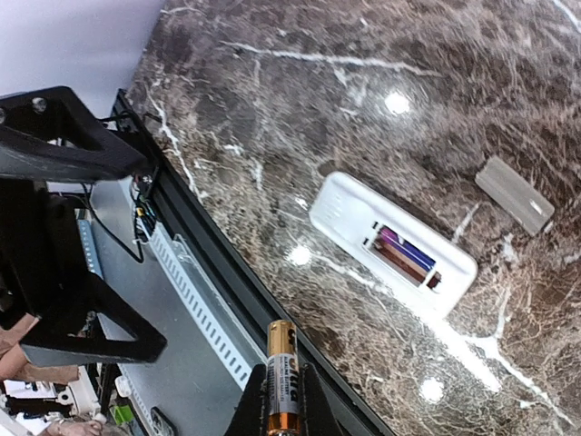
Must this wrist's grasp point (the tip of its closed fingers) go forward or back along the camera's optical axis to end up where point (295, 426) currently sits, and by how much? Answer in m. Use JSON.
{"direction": "back", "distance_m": 0.020}

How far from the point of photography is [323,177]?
25.9 centimetres

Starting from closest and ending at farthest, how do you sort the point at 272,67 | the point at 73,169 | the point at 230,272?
the point at 73,169 < the point at 272,67 < the point at 230,272

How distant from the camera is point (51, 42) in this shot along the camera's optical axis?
408mm

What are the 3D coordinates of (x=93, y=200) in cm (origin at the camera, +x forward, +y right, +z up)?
(66.2, -45.8, 4.5)

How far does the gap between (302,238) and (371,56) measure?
168 millimetres

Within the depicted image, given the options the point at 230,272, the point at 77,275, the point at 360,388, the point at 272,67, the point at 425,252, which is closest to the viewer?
the point at 77,275

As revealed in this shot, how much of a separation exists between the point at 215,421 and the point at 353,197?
35.3 centimetres

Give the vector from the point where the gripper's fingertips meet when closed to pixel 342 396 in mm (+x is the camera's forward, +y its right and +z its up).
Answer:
(151, 54, -107)

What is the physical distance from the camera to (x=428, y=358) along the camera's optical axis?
7.82 inches

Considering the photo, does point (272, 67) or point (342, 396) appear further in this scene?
point (272, 67)

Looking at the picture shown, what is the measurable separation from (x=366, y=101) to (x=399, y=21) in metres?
0.08

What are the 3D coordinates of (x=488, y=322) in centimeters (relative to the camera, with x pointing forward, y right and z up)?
(17.2, 14.1, -7.0)

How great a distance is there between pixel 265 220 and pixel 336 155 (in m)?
0.10

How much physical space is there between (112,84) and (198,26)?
0.30 metres

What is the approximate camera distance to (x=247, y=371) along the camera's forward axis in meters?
0.32

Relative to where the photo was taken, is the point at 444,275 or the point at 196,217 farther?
the point at 196,217

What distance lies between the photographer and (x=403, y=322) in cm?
21.3

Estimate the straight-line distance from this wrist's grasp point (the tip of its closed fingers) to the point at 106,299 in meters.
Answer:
0.12

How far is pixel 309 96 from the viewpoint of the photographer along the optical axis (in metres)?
0.27

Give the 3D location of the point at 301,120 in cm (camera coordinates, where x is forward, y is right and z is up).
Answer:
(27.3, 1.8, 8.9)

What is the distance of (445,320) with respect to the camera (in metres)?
0.19

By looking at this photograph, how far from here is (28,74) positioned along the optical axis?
0.42 metres

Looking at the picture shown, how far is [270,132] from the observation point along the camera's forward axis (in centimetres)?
29.6

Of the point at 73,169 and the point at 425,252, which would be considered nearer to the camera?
the point at 73,169

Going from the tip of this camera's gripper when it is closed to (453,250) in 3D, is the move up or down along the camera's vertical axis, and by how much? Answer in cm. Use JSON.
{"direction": "up", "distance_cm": 3.2}

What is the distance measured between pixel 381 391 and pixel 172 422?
40.7 centimetres
